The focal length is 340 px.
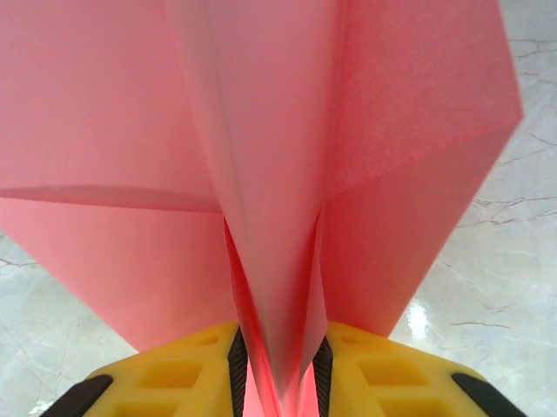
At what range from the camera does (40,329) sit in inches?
4.44

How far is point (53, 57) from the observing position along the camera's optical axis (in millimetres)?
87

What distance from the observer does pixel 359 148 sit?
0.280 feet

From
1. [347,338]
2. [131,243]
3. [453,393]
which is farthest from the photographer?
[131,243]

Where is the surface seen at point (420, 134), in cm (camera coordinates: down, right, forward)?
(-1.8, 3.5, 8.1)

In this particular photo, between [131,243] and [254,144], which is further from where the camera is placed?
[131,243]

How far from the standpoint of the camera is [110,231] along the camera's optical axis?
0.099 m

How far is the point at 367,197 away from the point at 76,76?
0.267 feet

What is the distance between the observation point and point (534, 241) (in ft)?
0.338

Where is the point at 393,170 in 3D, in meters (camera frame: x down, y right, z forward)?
(-0.010, 0.029, 0.084)

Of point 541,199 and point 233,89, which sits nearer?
point 233,89

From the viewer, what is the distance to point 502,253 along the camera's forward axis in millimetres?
104

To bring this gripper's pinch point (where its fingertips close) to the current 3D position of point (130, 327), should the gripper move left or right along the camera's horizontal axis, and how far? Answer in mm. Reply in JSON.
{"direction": "left", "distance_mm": 47}

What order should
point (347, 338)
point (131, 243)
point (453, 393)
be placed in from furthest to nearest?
point (131, 243), point (347, 338), point (453, 393)

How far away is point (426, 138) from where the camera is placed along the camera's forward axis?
0.267 ft

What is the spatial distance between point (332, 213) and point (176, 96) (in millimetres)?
51

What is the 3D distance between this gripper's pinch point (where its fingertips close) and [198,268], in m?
0.031

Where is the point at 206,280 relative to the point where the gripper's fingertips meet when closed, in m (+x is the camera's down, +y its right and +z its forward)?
(-0.014, -0.022, 0.009)

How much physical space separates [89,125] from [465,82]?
96mm

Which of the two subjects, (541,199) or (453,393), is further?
(541,199)

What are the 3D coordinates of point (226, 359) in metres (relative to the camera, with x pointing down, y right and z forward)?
(0.030, -0.010, 0.069)

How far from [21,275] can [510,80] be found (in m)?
0.155

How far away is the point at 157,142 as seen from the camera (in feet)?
0.303

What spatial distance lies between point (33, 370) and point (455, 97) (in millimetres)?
154

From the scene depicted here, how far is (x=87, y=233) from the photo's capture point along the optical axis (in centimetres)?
9.9

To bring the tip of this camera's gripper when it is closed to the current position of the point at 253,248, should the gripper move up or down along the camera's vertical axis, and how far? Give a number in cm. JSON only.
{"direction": "up", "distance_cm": 2.6}
